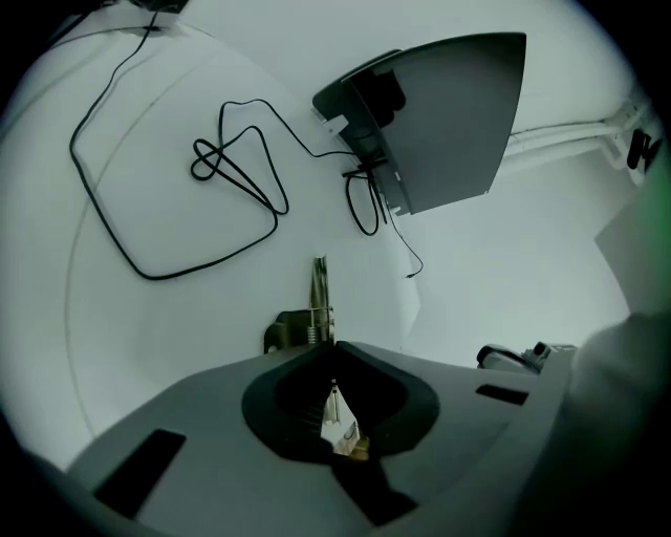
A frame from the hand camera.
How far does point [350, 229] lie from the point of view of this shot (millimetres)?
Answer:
Approximately 285 mm.
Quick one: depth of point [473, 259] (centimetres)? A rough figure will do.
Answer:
Close to 85 cm.
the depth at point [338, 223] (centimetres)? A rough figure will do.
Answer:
The camera is 25 cm from point [338, 223].
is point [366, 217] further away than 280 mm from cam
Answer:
Yes
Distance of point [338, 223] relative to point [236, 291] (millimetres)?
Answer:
Roughly 187 mm.
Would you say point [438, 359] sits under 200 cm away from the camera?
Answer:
Yes
